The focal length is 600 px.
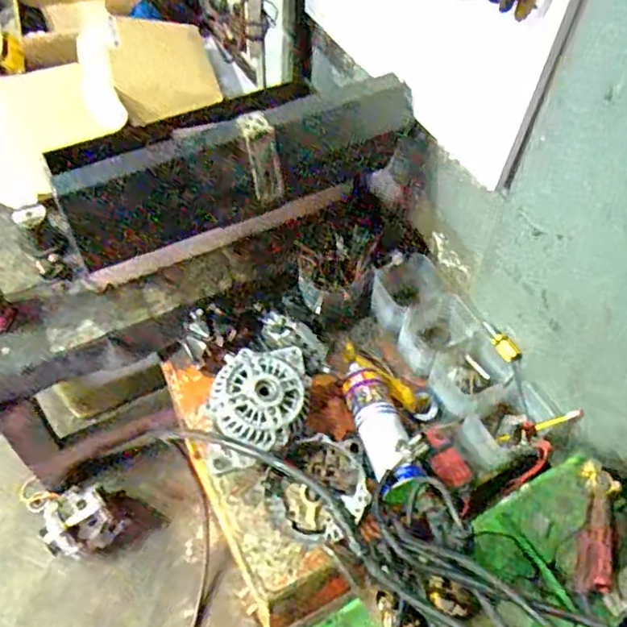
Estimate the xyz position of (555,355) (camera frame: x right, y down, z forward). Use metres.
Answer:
(0.333, 0.057, 0.829)

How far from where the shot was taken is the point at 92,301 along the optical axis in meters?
0.99

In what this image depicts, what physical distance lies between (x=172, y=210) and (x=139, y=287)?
0.463 ft

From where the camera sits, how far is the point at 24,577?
4.066ft

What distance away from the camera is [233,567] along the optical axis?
1234mm

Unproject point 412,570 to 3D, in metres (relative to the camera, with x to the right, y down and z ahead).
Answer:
(0.113, 0.294, 0.689)

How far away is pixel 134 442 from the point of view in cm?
138.5

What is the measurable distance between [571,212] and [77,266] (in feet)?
2.41

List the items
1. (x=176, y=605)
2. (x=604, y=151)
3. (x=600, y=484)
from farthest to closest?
(x=176, y=605)
(x=600, y=484)
(x=604, y=151)

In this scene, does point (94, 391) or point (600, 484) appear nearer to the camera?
point (600, 484)

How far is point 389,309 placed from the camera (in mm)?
1049

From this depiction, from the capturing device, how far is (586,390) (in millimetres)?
804

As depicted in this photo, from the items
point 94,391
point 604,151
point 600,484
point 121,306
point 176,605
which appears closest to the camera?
point 604,151

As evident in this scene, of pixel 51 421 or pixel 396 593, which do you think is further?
pixel 51 421

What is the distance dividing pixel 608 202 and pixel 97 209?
2.393 feet

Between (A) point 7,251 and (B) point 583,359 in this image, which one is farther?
(A) point 7,251

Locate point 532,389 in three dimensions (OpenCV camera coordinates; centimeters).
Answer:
(32.0, 11.1, 88.2)

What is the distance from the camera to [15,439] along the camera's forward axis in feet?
4.16

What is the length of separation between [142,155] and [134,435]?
0.71 m

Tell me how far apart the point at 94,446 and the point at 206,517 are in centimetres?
30.1

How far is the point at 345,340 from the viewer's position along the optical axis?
1021 mm

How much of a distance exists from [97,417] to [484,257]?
959 mm

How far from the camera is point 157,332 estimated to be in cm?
99.2
